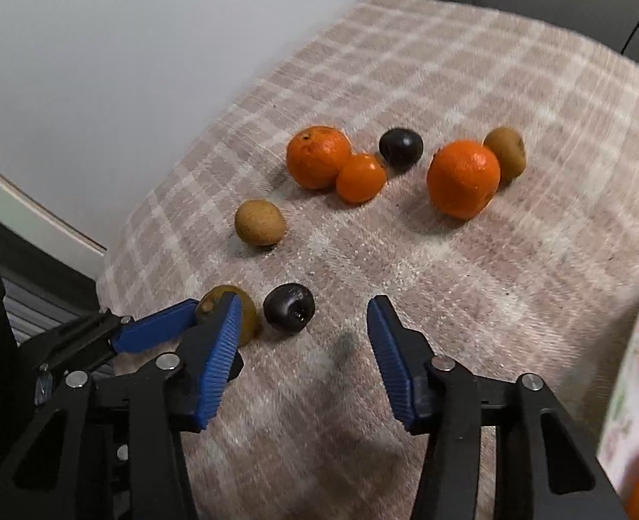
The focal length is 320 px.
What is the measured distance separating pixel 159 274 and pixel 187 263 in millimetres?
31

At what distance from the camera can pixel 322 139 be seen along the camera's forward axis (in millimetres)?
169

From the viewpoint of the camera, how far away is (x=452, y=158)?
0.128 meters

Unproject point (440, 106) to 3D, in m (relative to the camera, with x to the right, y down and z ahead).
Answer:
(0.082, -0.098, 0.180)

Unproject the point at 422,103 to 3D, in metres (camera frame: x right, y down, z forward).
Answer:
(0.071, -0.103, 0.188)

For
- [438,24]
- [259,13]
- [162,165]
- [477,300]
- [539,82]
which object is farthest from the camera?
[162,165]

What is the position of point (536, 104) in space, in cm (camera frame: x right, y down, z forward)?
(14.2, -9.3, 14.9)

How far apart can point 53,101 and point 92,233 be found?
15.9cm

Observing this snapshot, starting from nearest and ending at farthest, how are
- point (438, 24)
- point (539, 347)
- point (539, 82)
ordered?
1. point (539, 347)
2. point (539, 82)
3. point (438, 24)

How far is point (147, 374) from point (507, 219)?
160 millimetres

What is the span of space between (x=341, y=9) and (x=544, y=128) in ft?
0.916

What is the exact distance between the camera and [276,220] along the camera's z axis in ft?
0.572

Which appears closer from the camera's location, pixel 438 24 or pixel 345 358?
pixel 345 358

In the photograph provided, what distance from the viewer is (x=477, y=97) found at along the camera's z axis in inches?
6.72

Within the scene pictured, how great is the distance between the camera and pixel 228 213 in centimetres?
21.3

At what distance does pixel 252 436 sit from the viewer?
5.48 inches

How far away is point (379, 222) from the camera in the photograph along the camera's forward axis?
0.164 meters

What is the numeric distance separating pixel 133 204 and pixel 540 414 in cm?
37.1

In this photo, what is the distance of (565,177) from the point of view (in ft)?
0.418

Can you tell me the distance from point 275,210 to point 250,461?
13.7cm

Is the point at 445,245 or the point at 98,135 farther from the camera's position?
the point at 98,135

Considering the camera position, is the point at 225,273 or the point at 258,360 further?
the point at 225,273

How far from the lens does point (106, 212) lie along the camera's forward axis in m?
0.289
